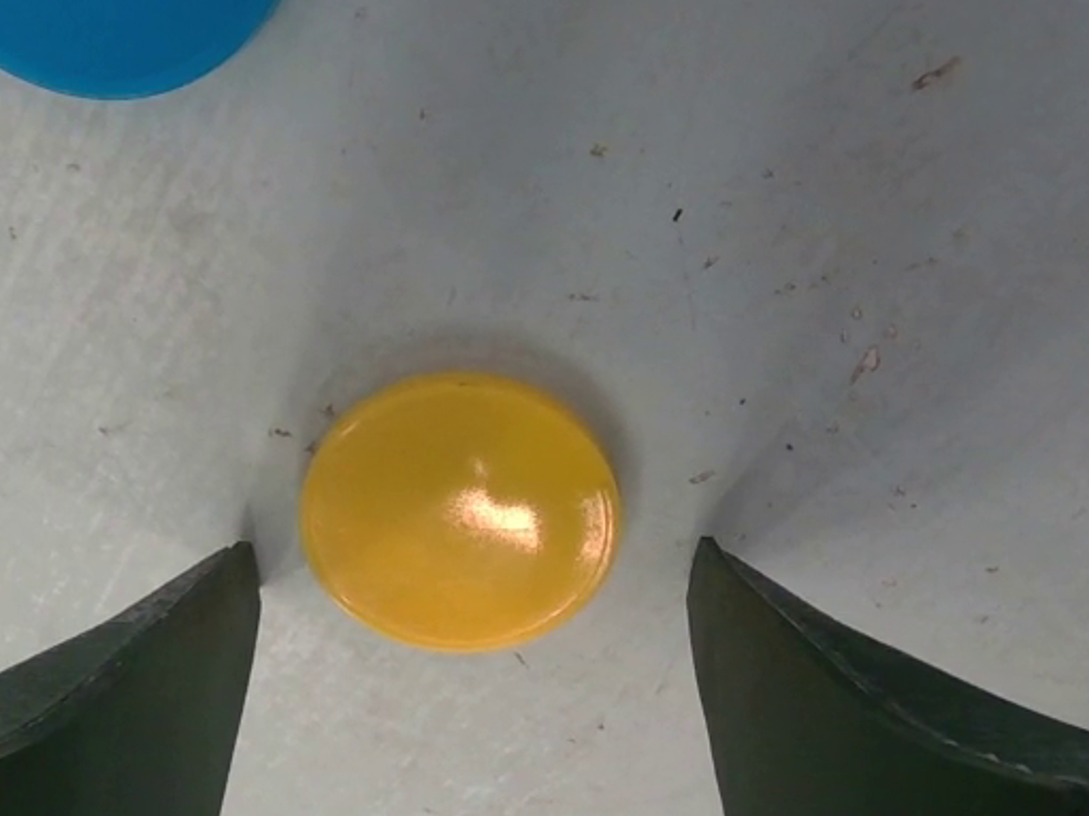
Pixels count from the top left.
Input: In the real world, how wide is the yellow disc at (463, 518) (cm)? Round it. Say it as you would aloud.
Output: Five centimetres.
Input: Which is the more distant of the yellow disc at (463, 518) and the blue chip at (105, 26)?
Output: The yellow disc.
